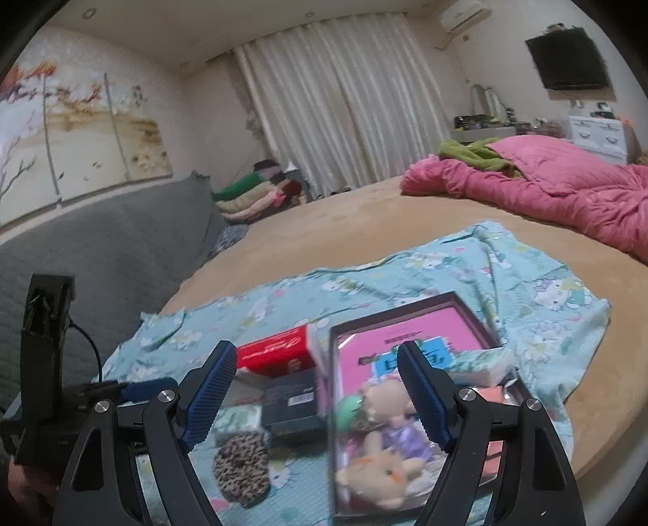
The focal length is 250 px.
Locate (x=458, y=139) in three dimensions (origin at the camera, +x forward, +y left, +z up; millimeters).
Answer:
(2413, -1727, 1707)

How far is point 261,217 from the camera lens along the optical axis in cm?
196.2

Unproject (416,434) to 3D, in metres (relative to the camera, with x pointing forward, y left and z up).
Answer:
(0.193, -0.093, -0.151)

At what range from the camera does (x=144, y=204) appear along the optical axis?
3.481ft

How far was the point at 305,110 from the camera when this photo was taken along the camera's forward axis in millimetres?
2370

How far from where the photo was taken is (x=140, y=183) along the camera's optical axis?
126.6 centimetres

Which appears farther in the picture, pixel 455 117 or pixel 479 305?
pixel 455 117

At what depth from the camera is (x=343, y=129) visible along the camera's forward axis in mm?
2489

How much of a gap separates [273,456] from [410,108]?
3.31 meters

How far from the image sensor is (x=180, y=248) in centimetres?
122.8

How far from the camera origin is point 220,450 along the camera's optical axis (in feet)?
0.88

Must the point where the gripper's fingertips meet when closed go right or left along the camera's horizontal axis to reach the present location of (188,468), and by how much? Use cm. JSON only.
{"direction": "left", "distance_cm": 3.6}

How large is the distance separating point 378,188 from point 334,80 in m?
1.84

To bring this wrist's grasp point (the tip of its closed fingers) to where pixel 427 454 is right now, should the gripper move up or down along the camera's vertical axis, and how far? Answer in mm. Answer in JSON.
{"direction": "down", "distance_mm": 132}

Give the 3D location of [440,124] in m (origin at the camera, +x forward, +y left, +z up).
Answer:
(2.443, -1.517, 1.924)

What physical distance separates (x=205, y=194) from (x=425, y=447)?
6.550 feet

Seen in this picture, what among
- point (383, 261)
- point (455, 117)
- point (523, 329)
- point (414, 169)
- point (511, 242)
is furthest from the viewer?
point (455, 117)

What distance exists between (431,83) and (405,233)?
2926 millimetres

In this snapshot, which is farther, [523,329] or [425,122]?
[425,122]

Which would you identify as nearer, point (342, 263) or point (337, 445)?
point (337, 445)

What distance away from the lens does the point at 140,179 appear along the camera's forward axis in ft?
4.13

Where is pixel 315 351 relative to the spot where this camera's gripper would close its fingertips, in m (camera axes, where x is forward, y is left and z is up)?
(0.196, 0.007, -0.062)

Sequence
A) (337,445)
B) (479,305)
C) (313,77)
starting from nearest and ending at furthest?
(337,445)
(479,305)
(313,77)

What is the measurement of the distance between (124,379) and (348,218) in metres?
1.05

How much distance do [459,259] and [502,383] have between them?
1.167 ft

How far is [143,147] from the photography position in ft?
4.30

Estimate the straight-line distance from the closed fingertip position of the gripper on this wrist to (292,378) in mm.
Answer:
193
